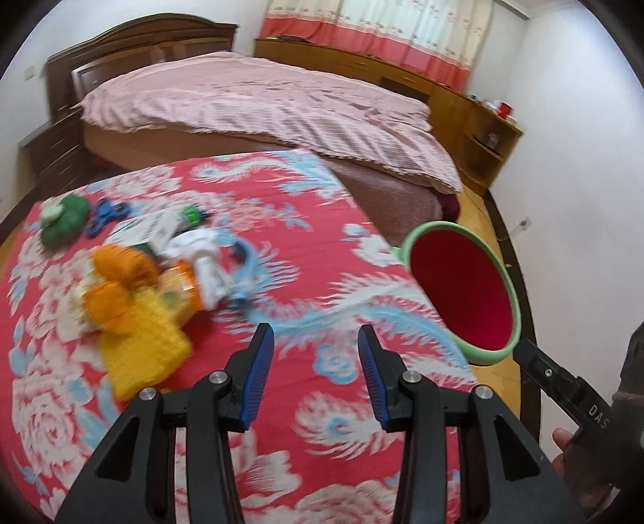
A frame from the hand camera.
Looking through the camera, the spot at x=344, y=438 is about 15.2 cm away.
The spot at x=313, y=67 lies at roughly 221.9 cm from the camera.
In this image, the depth of the spot at x=317, y=207 is roughly 31.4 cm.
The camera is separated from the spot at x=243, y=410 by 6.7 cm.
